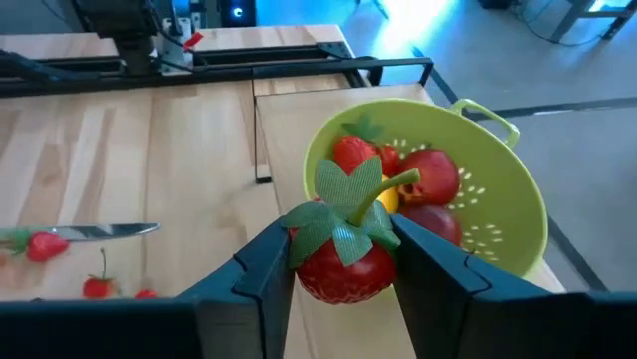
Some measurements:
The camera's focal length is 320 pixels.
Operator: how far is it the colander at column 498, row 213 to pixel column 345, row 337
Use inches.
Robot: 5.2 in
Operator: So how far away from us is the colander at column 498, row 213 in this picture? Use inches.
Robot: 8.7 in
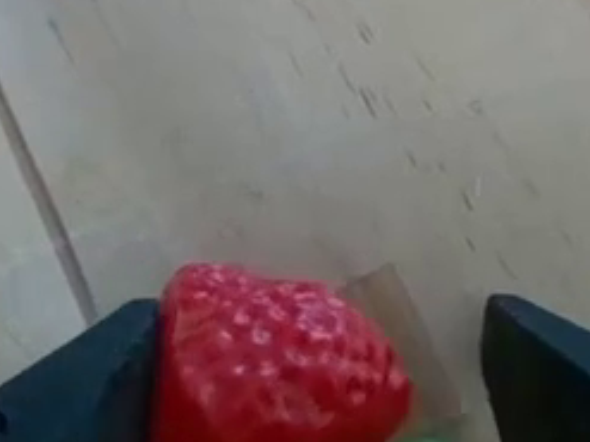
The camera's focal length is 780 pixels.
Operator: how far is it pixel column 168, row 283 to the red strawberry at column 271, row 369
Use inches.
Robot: 1.1 in
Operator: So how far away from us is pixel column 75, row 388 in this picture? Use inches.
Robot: 3.0 in
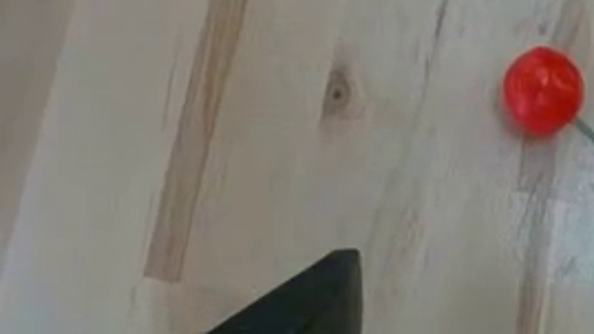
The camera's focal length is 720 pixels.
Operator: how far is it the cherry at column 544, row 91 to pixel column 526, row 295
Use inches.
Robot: 2.4 in
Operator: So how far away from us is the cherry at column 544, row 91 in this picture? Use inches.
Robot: 7.8 in
